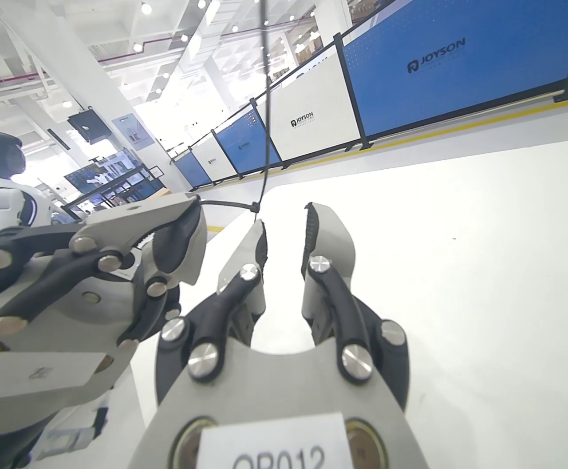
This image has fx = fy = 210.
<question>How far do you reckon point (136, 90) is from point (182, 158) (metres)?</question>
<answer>3.189m</answer>
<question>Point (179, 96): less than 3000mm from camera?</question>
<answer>No</answer>
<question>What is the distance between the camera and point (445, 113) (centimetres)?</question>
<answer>171.7cm</answer>
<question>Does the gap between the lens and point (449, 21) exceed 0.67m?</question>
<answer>Yes</answer>
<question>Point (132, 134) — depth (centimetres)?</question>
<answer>369.8cm</answer>
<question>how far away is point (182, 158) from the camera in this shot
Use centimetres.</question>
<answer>410.2cm</answer>
